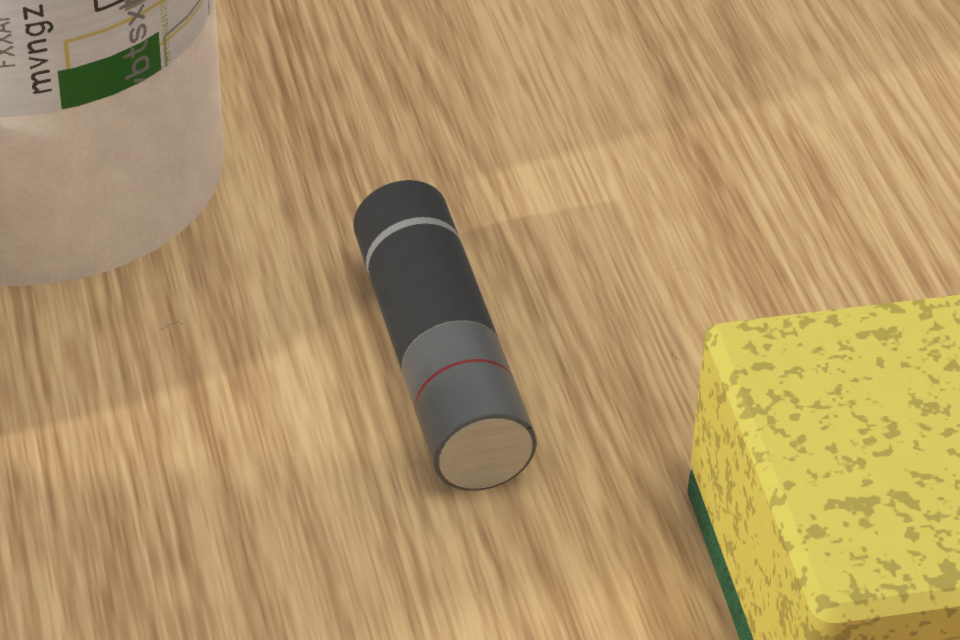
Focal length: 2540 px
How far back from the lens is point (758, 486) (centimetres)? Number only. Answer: 39.3
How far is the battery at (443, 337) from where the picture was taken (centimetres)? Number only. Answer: 44.4
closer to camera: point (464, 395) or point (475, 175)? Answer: point (464, 395)
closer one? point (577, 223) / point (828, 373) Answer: point (828, 373)
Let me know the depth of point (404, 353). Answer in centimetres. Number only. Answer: 44.9
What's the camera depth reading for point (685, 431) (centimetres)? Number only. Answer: 45.3
